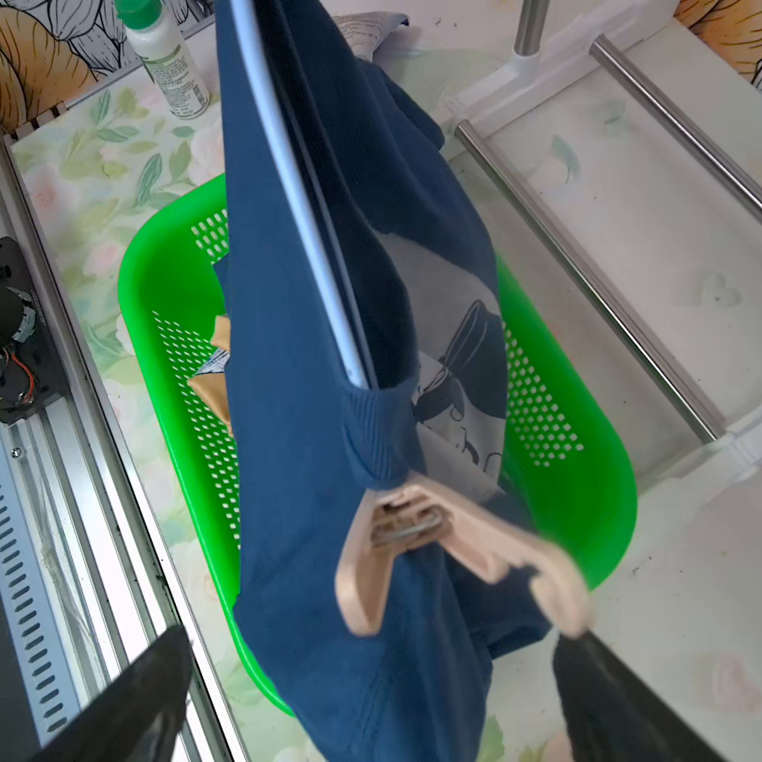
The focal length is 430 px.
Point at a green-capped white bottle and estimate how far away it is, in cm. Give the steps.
Pixel: (164, 60)
Opposite edges: (143, 64), (186, 44)
Apparent span = √((186 − 143)² + (64 − 44)²) = 47 px
True span ≈ 4.8 cm
Depth = focal length × true span ÷ apparent span = 430 × 4.8 ÷ 47 = 43.9 cm
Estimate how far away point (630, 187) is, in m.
0.418
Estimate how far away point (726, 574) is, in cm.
32.9
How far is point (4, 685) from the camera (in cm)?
36.5
